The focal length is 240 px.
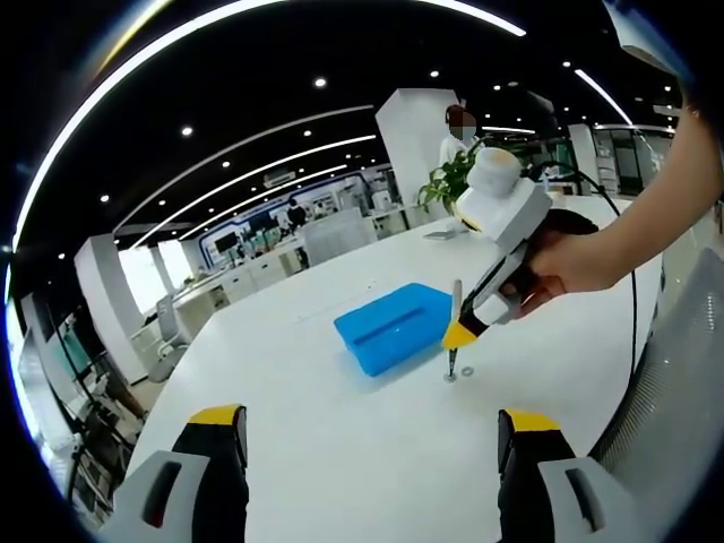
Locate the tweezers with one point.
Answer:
[455, 303]

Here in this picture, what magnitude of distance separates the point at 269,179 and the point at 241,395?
5357 millimetres

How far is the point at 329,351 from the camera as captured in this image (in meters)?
0.414

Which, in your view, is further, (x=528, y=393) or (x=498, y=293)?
(x=528, y=393)

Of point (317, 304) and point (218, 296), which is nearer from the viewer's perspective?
point (317, 304)

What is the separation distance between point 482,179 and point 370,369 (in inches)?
10.27

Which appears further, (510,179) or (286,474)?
(286,474)

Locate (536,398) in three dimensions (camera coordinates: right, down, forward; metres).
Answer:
(0.172, 0.111, 0.195)

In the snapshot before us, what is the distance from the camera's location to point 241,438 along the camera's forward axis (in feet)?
0.243

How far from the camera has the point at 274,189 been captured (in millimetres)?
4604

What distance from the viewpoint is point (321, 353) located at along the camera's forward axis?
415 millimetres

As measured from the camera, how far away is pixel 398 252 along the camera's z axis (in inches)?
34.25

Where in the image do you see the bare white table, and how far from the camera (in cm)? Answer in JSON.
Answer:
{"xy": [295, 454], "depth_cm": 22.4}

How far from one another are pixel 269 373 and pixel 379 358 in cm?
22.9

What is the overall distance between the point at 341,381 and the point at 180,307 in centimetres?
305.0

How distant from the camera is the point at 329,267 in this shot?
100.1 centimetres

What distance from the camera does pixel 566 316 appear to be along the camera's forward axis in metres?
0.281

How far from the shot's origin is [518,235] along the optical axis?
0.536ft

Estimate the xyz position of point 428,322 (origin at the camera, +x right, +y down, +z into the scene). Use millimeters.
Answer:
(75, 40, 332)
